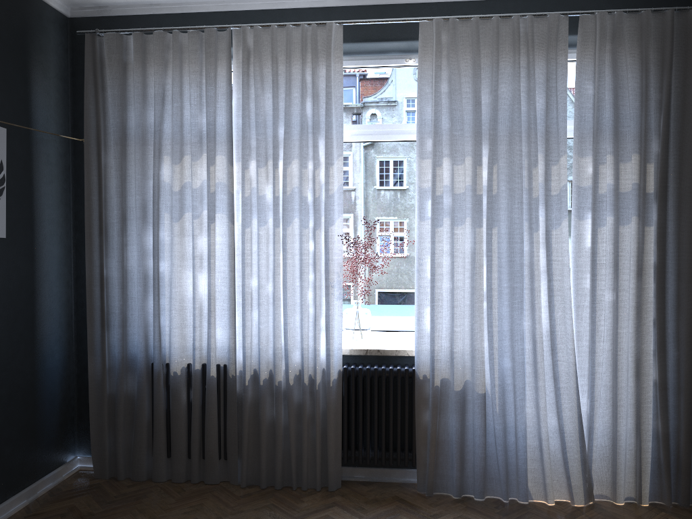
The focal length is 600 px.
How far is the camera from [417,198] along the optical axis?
3510mm

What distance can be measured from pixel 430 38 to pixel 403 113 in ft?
1.78

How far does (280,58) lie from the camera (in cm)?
356

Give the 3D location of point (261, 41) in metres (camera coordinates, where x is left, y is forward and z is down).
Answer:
(0.50, 3.56, -1.35)

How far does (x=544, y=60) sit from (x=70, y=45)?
2960 millimetres

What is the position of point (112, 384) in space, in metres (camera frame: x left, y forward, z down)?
(1.48, 3.79, 0.73)

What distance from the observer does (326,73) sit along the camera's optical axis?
3496mm

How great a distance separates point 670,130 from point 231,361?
285cm

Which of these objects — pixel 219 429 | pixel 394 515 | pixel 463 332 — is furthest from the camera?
pixel 219 429

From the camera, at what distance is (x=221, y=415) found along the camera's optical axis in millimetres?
3716

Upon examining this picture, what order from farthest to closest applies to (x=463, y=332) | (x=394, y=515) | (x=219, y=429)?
(x=219, y=429), (x=463, y=332), (x=394, y=515)

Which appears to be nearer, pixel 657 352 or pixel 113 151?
pixel 657 352

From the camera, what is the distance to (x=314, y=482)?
3621 mm

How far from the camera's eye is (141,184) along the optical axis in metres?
3.67

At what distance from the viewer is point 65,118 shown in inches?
151

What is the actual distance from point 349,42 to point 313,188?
0.96m

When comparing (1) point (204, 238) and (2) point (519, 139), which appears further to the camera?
(1) point (204, 238)

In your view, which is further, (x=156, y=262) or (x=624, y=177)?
(x=156, y=262)

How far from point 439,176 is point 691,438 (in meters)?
2.04

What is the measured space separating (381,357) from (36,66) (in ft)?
8.86

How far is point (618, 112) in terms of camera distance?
3.34 m

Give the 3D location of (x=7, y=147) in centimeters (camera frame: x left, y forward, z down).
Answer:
(186, 328, -67)

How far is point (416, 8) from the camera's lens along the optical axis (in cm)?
364
